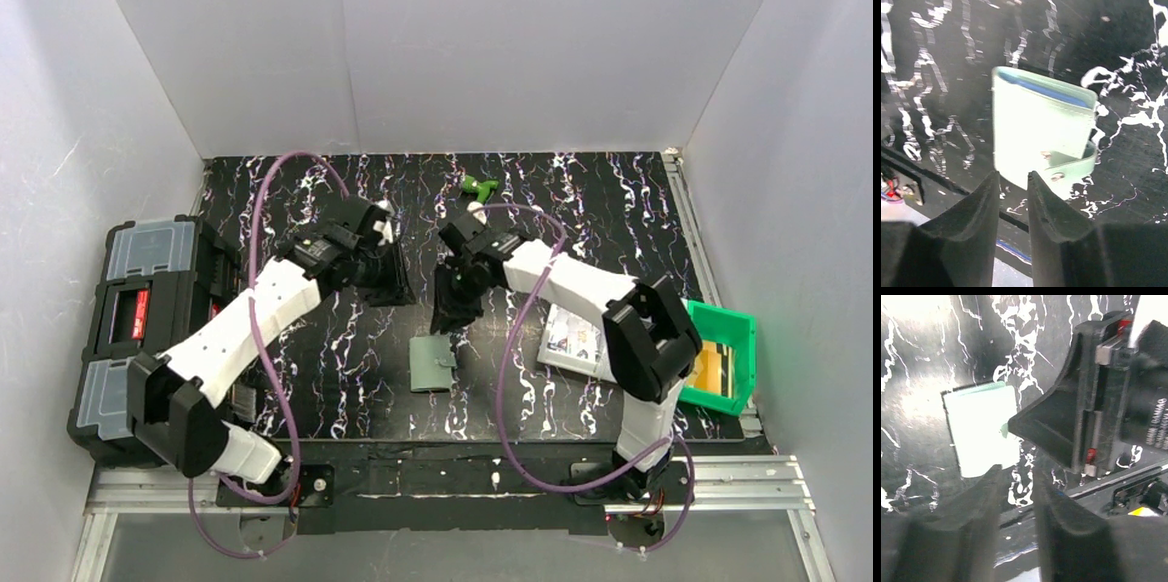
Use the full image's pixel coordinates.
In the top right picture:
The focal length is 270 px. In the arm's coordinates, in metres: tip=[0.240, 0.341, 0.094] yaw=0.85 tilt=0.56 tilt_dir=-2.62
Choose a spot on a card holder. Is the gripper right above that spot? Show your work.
Card holder: pixel (1038, 134)
Where the gripper would land: (1059, 115)
Gap right in the image ≈ -0.014 m
Gap up in the image ≈ -0.023 m
Image right, in the arm's axes = (cos(yaw), sin(yaw)) = (cos(0.85), sin(0.85)) = (0.660, 0.751)
Image up, in the arm's axes = (-sin(yaw), cos(yaw)) = (-0.751, 0.660)
Move = gap right * image right + gap up * image up = -0.014 * (0.660, 0.751) + (-0.023) * (-0.751, 0.660) = (0.008, -0.026) m
Goal = tip + move = (0.240, 0.341) + (0.008, -0.026) = (0.248, 0.315) m
Distance to move = sqrt(0.008^2 + (-0.026)^2) = 0.027 m
Lined up (within 0.02 m)? 0.027 >= 0.02, so no
